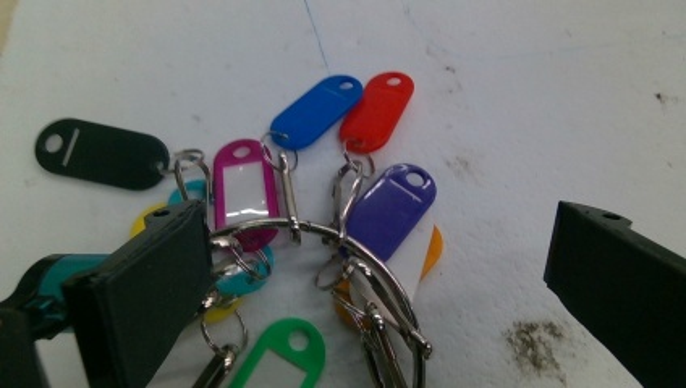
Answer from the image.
the red oval tag at (376, 112) - width: 19 mm
deeper of the purple tag at (390, 210) and the white table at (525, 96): the white table
depth at the red oval tag at (376, 112): 150 mm
camera depth of the blue oval tag at (317, 112): 147 mm
